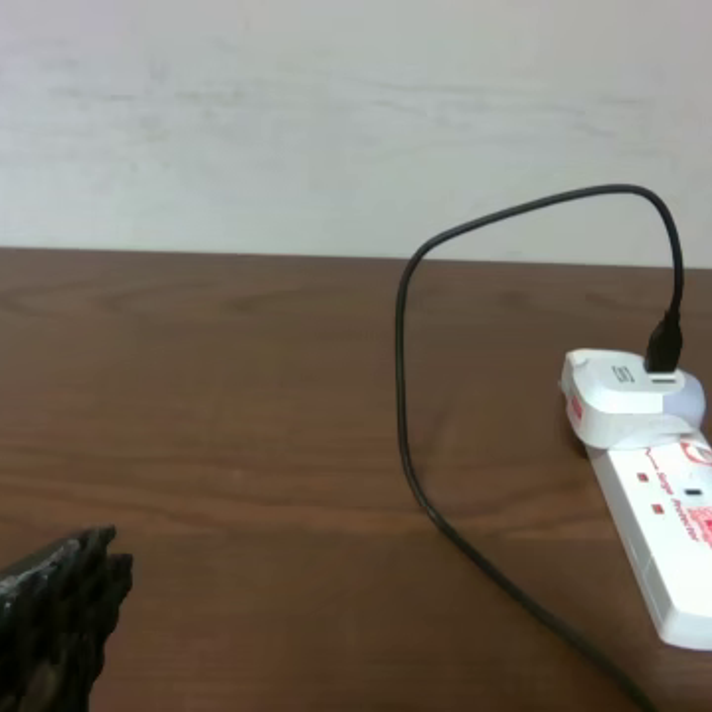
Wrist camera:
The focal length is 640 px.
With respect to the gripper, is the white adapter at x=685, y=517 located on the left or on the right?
right

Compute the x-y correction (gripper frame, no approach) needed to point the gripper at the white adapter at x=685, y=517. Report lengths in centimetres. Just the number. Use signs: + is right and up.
[12.1, -12.0]

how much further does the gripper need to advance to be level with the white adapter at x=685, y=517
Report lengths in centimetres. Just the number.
16.6

